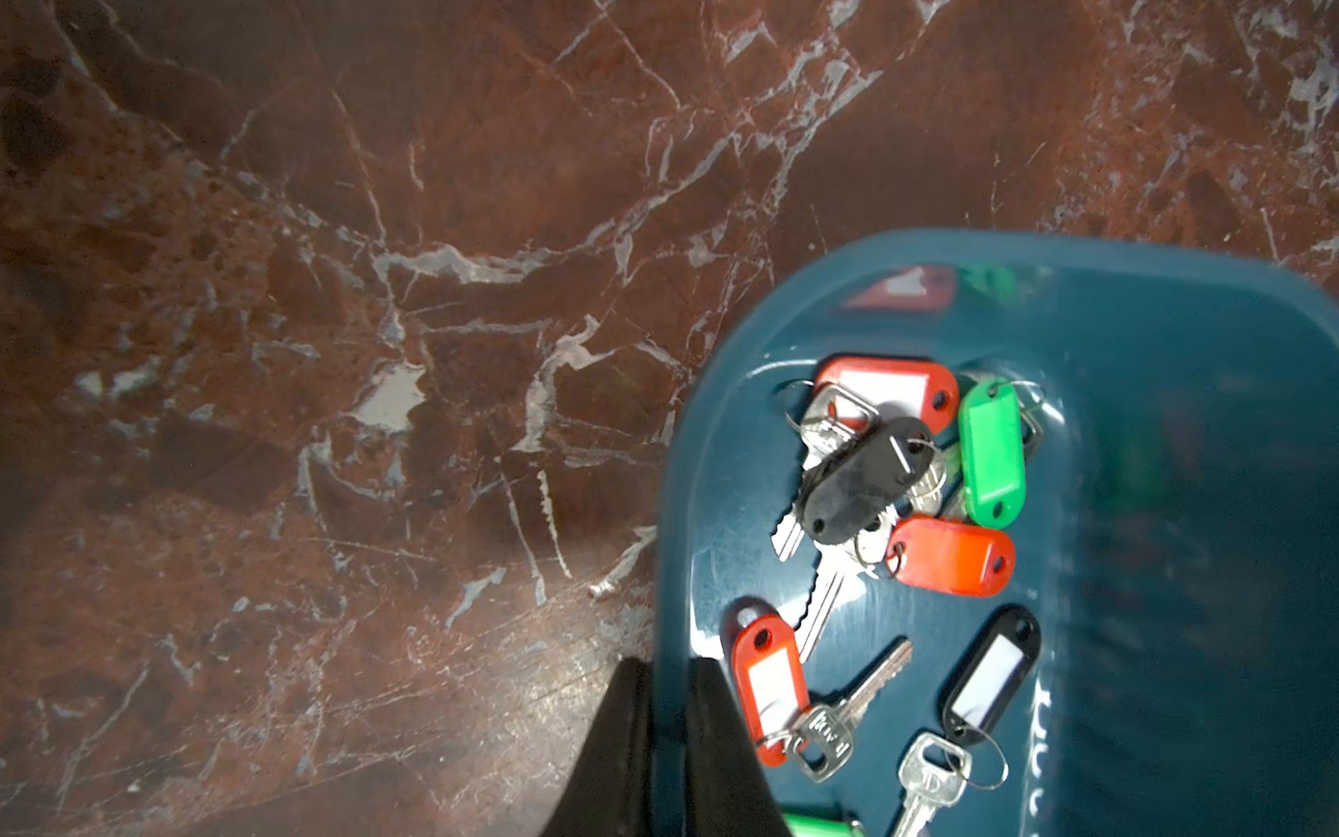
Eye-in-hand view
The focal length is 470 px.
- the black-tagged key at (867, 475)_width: 22 mm
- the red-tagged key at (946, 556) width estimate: 22 mm
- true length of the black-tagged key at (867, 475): 51 mm
